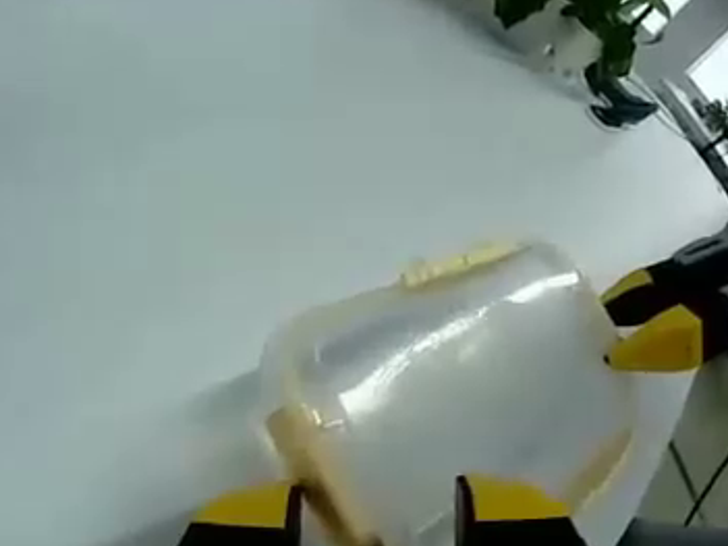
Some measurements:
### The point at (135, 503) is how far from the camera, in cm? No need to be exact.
about 14 centimetres

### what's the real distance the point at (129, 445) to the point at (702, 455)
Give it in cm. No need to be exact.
about 273 centimetres

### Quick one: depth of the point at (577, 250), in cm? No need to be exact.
about 36 centimetres

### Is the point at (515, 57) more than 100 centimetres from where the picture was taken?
no

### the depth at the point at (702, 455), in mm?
about 1768 millimetres

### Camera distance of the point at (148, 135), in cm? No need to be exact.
about 22 centimetres

